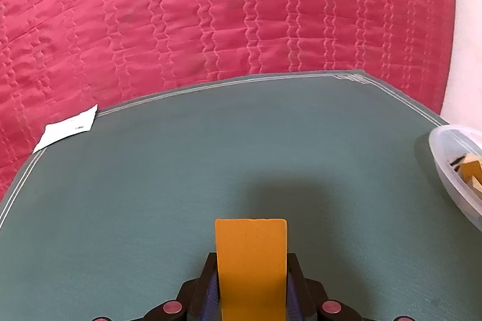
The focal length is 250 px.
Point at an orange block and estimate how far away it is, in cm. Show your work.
Location: (251, 247)
Edge pixels: (218, 278), (286, 276)
Size in pixels = √((286 - 218)² + (278 - 276)²) = 68 px
Physical size ≈ 2.9 cm
Depth = focal length × physical size / size in pixels = 250 × 2.9 / 68 = 10.7 cm
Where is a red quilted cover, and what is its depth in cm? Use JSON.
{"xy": [197, 11], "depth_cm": 40.6}
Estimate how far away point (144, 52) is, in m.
0.426
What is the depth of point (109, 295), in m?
0.151
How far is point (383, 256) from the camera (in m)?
0.166
